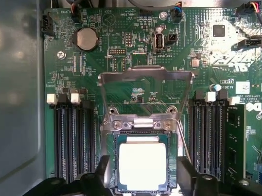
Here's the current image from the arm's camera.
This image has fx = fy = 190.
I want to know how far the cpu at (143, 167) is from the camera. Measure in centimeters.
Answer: Approximately 17.1 cm
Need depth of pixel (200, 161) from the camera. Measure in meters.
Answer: Approximately 0.177 m
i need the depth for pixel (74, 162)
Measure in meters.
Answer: Approximately 0.177 m
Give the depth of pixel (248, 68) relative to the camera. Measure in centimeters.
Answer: Approximately 17.9 cm
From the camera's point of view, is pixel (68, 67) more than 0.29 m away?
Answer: No
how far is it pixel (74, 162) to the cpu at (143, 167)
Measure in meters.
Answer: Approximately 0.065 m
